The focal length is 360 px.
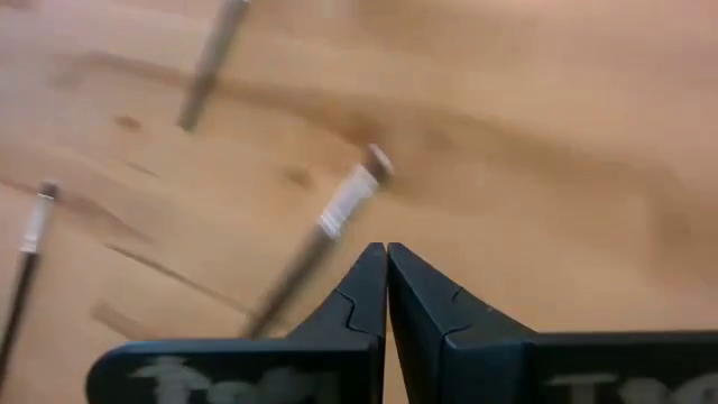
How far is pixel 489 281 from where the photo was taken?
0.184 metres

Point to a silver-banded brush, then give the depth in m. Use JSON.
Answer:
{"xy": [325, 229], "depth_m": 0.209}

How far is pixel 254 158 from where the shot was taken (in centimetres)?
23.1

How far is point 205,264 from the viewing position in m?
0.221

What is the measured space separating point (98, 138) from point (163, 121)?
0.056 m

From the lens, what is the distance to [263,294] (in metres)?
0.209

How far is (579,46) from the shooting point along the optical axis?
20.0 cm

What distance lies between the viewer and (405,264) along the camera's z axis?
0.088m

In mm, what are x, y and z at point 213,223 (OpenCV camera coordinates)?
(-89, 15, 227)

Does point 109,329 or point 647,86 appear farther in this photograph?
point 109,329

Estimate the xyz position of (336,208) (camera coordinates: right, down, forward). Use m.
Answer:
(-0.012, 0.005, 0.211)

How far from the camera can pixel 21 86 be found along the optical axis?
0.969 feet

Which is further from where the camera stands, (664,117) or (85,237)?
(85,237)

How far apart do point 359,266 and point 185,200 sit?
187mm

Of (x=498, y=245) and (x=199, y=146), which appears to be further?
(x=199, y=146)

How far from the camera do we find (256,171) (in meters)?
0.228

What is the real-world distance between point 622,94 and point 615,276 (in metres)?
0.095

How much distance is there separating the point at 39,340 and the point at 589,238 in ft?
1.097
